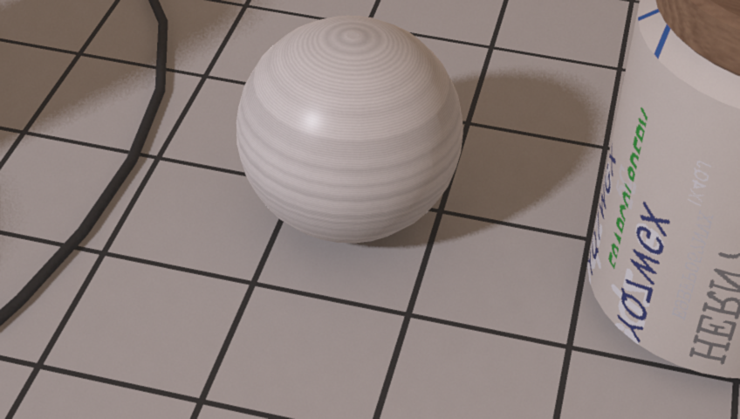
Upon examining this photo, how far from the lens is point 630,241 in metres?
0.365

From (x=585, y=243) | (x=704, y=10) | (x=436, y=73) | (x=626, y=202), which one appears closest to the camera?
(x=704, y=10)

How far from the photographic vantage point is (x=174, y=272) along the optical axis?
40.1 cm

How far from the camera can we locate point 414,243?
0.415 metres

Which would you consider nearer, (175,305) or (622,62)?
(175,305)

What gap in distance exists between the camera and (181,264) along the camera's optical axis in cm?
40.4

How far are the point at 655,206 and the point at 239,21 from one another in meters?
0.206

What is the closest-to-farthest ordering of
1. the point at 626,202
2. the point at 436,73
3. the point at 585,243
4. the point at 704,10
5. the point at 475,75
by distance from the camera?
the point at 704,10
the point at 626,202
the point at 436,73
the point at 585,243
the point at 475,75

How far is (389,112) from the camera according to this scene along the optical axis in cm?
37.1

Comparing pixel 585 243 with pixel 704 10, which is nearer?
pixel 704 10

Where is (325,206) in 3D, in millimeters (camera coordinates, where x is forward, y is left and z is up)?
(378, 12, 1)

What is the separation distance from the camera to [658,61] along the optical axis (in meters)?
0.330

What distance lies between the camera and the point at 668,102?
33.1cm

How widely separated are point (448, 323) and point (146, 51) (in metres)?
0.165

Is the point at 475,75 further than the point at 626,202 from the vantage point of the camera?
Yes

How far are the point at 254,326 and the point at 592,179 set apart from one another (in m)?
0.126

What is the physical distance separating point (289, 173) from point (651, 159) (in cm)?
9.9

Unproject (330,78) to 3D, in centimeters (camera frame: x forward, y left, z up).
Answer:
(37.1, 1.1, 3.6)

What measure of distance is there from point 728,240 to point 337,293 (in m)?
0.116

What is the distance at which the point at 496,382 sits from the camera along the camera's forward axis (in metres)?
0.374

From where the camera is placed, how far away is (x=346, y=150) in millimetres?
369

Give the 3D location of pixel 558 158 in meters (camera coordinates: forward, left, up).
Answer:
(0.449, -0.062, 0.017)

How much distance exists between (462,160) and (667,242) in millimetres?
108
